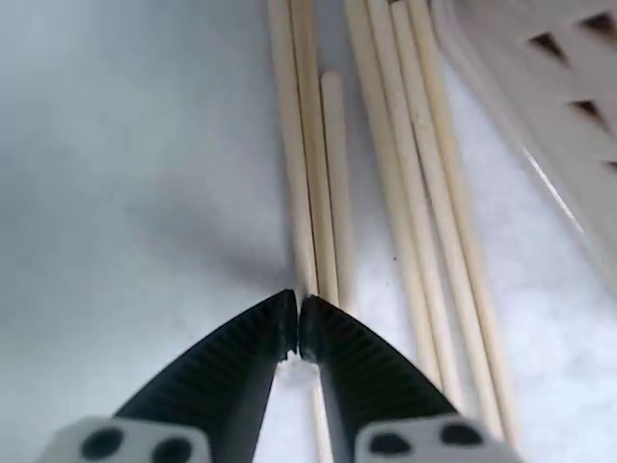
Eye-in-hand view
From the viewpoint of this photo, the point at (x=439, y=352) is 13.3 cm away.
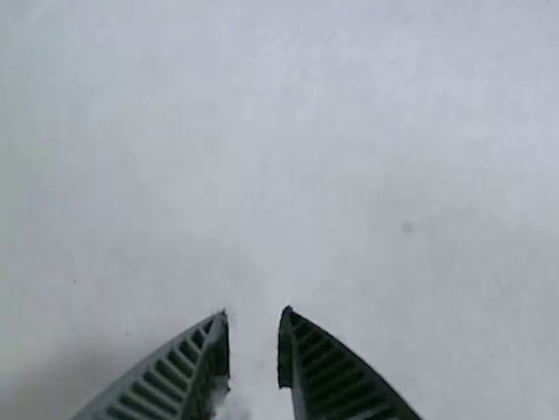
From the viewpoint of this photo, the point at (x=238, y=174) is 17.6 cm away.
